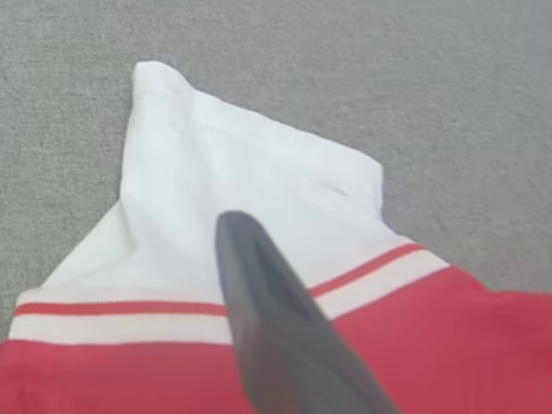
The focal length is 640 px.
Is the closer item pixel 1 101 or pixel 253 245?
pixel 253 245

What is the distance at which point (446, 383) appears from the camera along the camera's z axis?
0.24 m

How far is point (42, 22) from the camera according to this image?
0.30 metres

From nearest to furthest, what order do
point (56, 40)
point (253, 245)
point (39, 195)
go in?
point (253, 245), point (39, 195), point (56, 40)

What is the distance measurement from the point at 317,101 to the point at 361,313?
118mm

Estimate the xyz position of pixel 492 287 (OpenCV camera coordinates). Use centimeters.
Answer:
(8.2, 3.1, 28.0)

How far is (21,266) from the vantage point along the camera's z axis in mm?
213

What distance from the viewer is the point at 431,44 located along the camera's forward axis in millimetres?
384

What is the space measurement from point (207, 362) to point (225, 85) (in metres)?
0.15

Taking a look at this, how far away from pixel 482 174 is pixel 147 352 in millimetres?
189

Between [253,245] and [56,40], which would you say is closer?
[253,245]

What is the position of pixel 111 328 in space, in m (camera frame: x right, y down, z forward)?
(-0.052, 0.039, 0.201)

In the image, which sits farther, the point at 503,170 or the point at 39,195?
the point at 503,170

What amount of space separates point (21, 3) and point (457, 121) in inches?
8.91

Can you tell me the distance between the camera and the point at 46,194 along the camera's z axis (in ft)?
0.77

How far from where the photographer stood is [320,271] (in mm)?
245

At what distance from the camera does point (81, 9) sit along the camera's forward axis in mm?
315

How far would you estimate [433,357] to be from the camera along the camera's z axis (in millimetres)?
245

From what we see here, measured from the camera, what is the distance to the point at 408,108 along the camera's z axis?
33.7 centimetres

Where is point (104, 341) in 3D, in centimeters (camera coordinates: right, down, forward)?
(-5.3, 4.3, 19.8)

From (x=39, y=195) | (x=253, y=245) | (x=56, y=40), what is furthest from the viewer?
(x=56, y=40)

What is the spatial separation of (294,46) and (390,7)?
8.8 cm

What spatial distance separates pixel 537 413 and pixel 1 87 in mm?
242
